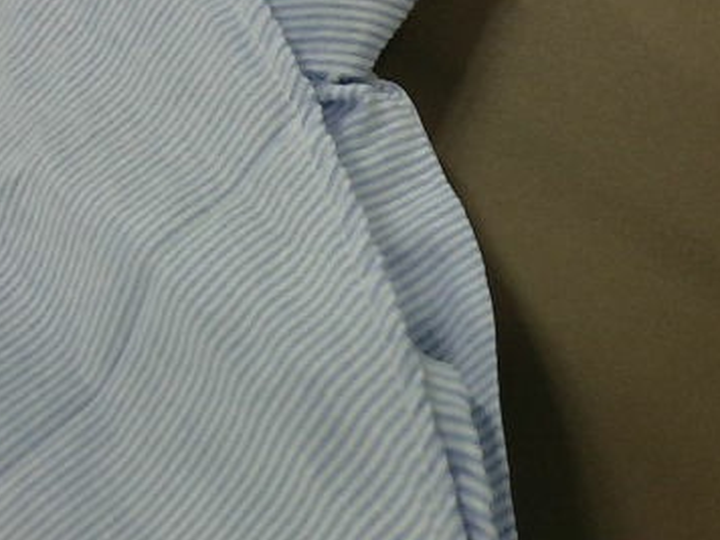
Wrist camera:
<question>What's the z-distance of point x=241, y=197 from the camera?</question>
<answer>The depth is 20.3 cm.</answer>
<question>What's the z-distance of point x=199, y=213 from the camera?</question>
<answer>20.7 cm or so.</answer>
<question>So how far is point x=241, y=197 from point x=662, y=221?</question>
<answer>roughly 9.2 cm</answer>
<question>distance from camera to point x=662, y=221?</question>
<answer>Roughly 20.0 cm from the viewpoint.</answer>
